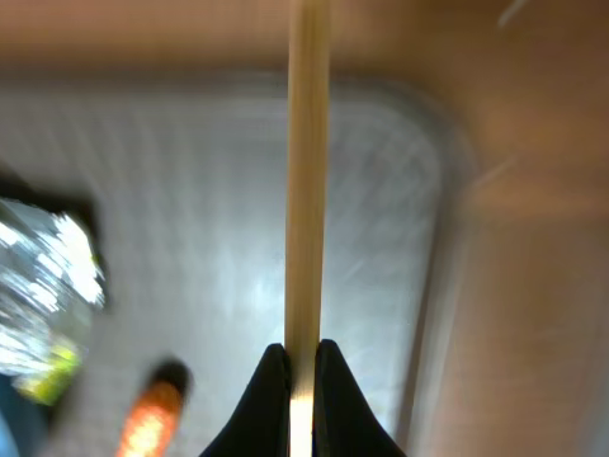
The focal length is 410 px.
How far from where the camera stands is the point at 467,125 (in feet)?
0.607

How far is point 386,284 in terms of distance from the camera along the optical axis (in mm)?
214

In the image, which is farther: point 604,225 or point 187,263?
point 187,263

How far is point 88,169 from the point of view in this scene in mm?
214

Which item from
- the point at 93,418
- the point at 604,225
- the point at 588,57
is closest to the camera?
the point at 588,57

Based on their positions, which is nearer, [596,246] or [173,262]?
[596,246]

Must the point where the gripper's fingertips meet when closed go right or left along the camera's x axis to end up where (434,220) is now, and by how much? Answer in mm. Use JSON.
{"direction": "right", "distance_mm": 66}

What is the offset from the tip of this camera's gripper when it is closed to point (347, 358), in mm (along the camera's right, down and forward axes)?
(28, 38, 136)

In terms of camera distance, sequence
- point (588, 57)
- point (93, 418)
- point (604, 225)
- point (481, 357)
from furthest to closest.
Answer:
1. point (93, 418)
2. point (481, 357)
3. point (604, 225)
4. point (588, 57)

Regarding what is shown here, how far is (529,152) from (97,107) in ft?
0.679

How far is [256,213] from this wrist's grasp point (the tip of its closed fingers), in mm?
125

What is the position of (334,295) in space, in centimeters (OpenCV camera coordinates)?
(1.6, 3.5, 21.9)

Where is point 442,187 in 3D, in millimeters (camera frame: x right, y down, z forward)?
(64, -19, 195)

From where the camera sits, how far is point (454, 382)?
0.748 ft

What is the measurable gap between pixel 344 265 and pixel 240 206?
0.062 metres

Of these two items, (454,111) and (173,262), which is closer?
(454,111)

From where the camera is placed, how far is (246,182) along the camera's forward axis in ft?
0.675

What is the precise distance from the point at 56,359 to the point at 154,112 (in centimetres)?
14.2

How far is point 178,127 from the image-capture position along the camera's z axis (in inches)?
7.88

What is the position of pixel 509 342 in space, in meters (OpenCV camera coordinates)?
(0.106, 0.059, 0.216)

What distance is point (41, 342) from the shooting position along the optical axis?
0.735 feet

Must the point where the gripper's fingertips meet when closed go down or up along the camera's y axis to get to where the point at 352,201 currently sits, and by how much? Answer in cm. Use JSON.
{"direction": "up", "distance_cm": 4.8}

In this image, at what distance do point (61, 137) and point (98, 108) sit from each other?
28 mm

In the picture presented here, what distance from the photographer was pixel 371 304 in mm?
218

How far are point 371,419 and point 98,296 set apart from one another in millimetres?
214

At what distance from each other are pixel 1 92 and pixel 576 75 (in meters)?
0.273

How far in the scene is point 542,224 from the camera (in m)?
0.195
